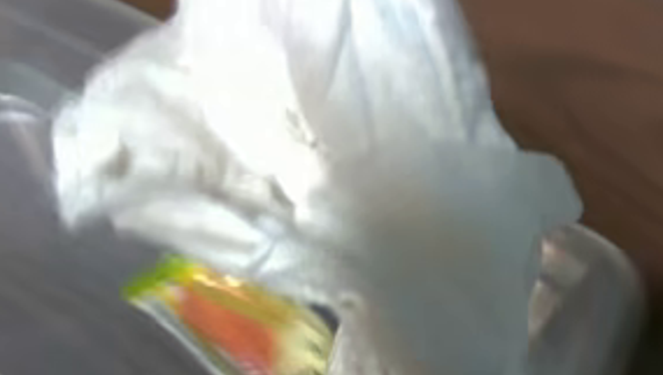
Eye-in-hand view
Operator: camera to the surface at (652, 299) distance pls
(in centimeters)
Robot: 33.9 cm
Operator: For this image, determine the depth of the surface at (8, 50). (in centimeters)
Robot: 36.6 cm
Operator: Tell me the distance from the camera to the surface at (10, 366). (in centimeters)
Robot: 32.3 cm
Operator: distance from camera to the surface at (636, 3)? (in centimeters)
Robot: 44.1 cm
Operator: Is the surface at (531, 94) nearer to the point the photo was taken from than the surface at (592, 245)?
Robot: no
Operator: distance camera the surface at (12, 313)
(in centimeters)
Robot: 33.6 cm
